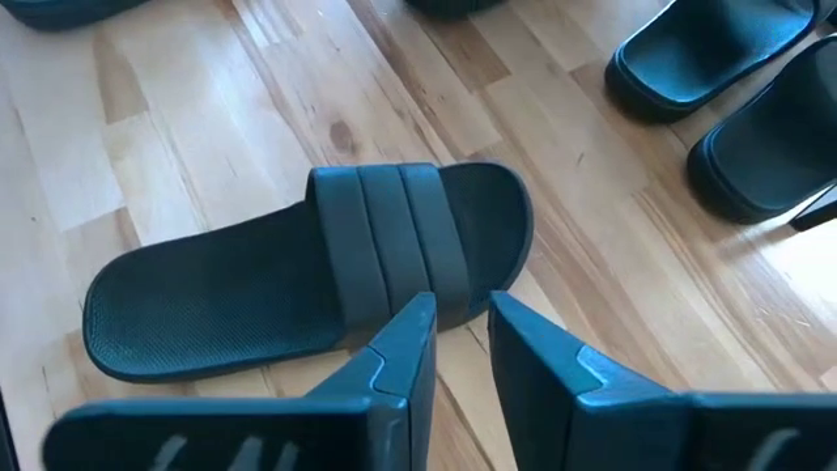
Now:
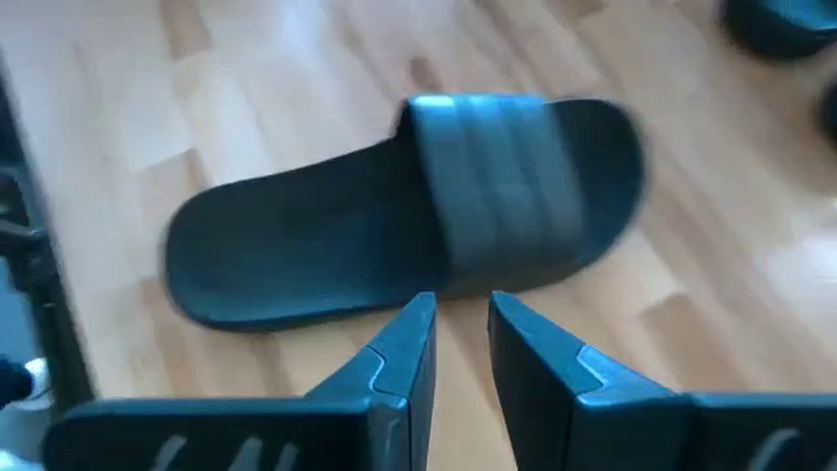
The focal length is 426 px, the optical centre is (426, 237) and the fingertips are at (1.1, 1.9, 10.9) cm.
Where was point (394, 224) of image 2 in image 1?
[304, 279]
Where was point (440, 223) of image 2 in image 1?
[335, 280]
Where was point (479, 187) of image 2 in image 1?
[374, 248]
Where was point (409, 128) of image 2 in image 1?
[313, 195]
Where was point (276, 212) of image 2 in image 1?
[198, 271]
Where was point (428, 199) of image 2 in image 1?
[327, 259]
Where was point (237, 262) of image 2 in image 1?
[159, 317]
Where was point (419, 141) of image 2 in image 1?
[319, 207]
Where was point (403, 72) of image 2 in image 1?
[327, 135]
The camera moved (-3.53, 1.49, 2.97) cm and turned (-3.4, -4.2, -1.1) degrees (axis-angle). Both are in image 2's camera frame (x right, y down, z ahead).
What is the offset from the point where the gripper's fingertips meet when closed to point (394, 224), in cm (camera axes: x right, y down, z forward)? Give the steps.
Match in image 1: (304, 279)
Lens distortion: small
With the camera's turn undone = (304, 279) rotated by (3.4, 4.2, 1.1) degrees = (337, 251)
Shift in x = 337 - 394 = -57 px
Pixels from centre = 337 - 426 = -89 px
Depth = (focal length × move right - pixels from centre × move ahead) / shift = (426 × (-3.53) - (-89) × 2.97) / (-57) = (-1503.78 - (-264.33)) / (-57) = -1239.45 / (-57) = 21.7 cm
Right of the camera = (x - centre x) × depth / focal length = (394 - 426) × 21.7 / 426 = -1.6 cm
Down from the camera = (y - centre y) × depth / focal length = (224 - 237) × 21.7 / 426 = -0.7 cm
From the fingertips = (right, down, depth) - fingertips = (-1.6, -0.7, 21.7) - (1.1, 1.9, 10.9) = (-2.7, -2.6, 10.8) cm
Between the fingers? no
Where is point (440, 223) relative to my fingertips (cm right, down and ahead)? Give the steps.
Match in image 1: (335, 280)
Lens distortion: small
With the camera's turn undone = (335, 280) rotated by (3.4, 4.2, 1.1) degrees = (367, 253)
Shift in x = 367 - 440 = -73 px
Pixels from centre = 367 - 426 = -59 px
Depth = (focal length × move right - pixels from centre × move ahead) / shift = (426 × (-3.53) - (-59) × 2.97) / (-73) = (-1503.78 - (-175.23)) / (-73) = -1328.55 / (-73) = 18.2 cm
Right of the camera = (x - centre x) × depth / focal length = (440 - 426) × 18.2 / 426 = 0.6 cm
Down from the camera = (y - centre y) × depth / focal length = (223 - 237) × 18.2 / 426 = -0.6 cm
From the fingertips = (right, down, depth) - fingertips = (0.6, -0.6, 18.2) - (1.1, 1.9, 10.9) = (-0.5, -2.5, 7.3) cm
Between the fingers? no
